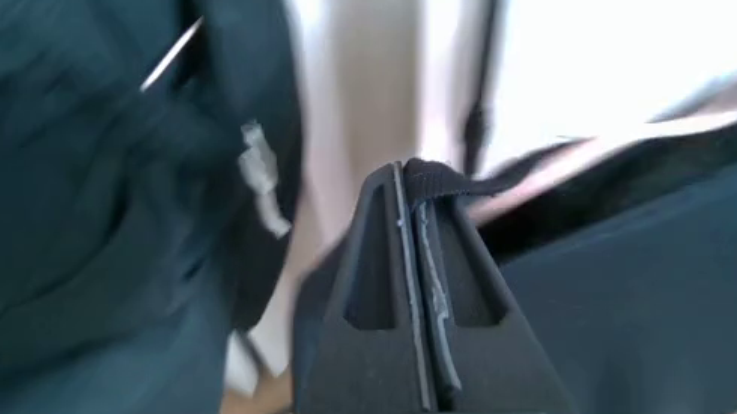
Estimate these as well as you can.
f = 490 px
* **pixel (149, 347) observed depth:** 36 centimeters.
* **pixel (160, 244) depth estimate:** 29 centimeters.
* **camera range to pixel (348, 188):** 86 centimeters.
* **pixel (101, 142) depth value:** 27 centimeters.
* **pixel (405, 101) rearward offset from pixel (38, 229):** 51 centimeters.
